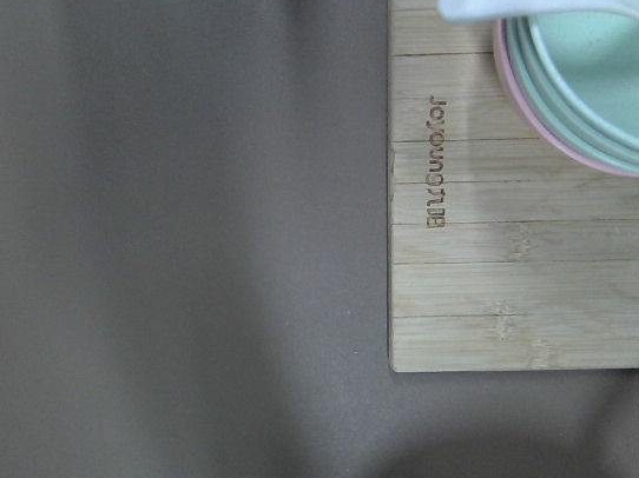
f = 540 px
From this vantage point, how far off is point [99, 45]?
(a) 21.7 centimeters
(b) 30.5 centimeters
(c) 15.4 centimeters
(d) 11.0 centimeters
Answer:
(b) 30.5 centimeters
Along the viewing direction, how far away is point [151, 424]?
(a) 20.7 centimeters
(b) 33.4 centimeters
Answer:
(b) 33.4 centimeters
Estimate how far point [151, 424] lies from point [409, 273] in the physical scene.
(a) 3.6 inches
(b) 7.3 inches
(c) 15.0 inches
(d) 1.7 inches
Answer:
(b) 7.3 inches
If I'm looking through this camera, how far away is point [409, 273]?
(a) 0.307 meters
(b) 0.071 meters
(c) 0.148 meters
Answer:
(a) 0.307 meters
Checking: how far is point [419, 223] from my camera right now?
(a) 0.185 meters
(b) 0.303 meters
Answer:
(b) 0.303 meters
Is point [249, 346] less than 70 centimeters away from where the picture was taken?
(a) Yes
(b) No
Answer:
(a) Yes
